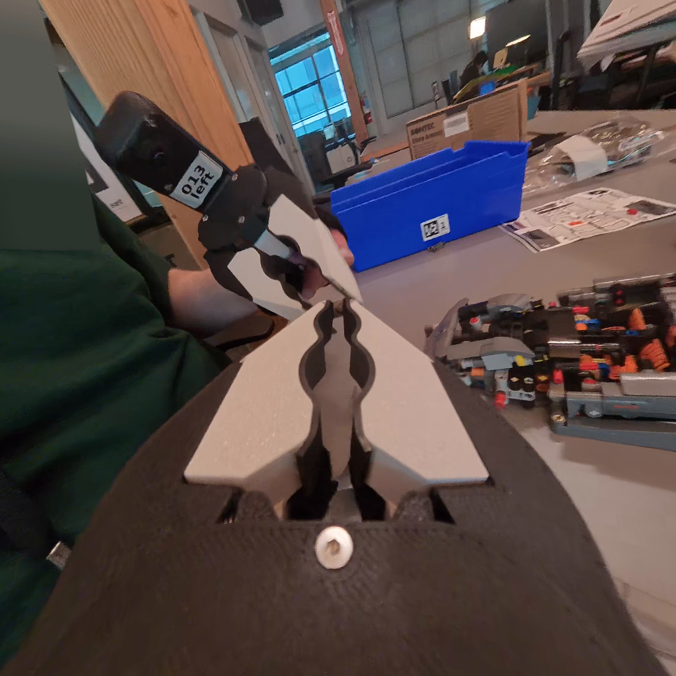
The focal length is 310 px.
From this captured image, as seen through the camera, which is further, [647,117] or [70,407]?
[647,117]

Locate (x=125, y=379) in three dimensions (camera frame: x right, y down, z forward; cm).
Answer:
(-17.0, 3.3, 24.8)

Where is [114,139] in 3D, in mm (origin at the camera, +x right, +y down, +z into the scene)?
(-127, -113, 175)

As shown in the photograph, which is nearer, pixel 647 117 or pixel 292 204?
pixel 292 204

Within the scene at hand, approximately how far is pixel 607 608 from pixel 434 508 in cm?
2.7

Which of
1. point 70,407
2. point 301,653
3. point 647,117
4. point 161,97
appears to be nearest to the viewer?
point 301,653

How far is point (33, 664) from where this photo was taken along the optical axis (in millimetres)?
42

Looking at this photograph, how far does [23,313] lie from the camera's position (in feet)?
0.676

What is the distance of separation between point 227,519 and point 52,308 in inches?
9.81

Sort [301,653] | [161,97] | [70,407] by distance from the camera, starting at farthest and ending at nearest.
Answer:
1. [161,97]
2. [70,407]
3. [301,653]

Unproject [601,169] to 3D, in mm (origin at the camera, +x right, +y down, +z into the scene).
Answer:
(410, -264, 483)

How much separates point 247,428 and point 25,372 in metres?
0.216

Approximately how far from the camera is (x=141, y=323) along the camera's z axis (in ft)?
0.949

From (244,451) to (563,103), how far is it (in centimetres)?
331.8

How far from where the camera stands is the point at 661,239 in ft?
1.065

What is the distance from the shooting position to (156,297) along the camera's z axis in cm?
37.6

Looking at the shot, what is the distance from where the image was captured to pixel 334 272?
190 millimetres

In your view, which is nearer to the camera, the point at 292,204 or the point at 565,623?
the point at 565,623

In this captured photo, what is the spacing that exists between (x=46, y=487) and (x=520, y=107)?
41.04 inches

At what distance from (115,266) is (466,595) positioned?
331 millimetres

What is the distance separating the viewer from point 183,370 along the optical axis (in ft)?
0.993

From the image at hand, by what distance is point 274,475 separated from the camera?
67mm

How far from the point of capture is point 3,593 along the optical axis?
16.1 centimetres
